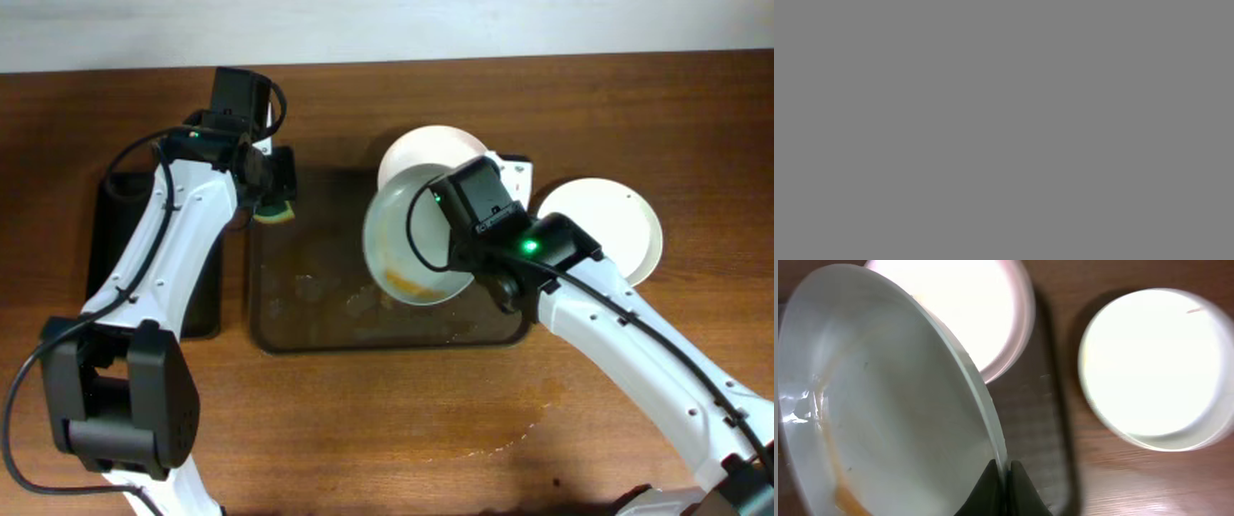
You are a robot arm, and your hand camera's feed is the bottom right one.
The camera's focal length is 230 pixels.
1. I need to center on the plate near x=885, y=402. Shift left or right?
The plate near x=885, y=402? left.
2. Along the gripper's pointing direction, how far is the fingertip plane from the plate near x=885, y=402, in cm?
Still 4.4 centimeters.
